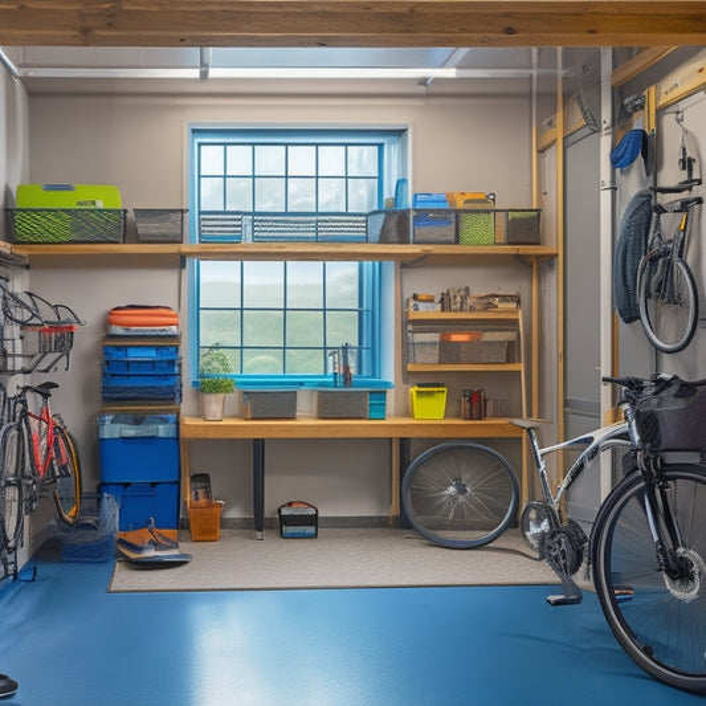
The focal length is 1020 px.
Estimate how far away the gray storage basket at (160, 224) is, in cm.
652.7
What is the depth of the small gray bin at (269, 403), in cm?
660.5
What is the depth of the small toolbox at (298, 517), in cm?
650.8
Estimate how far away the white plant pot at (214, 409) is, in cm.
659.0
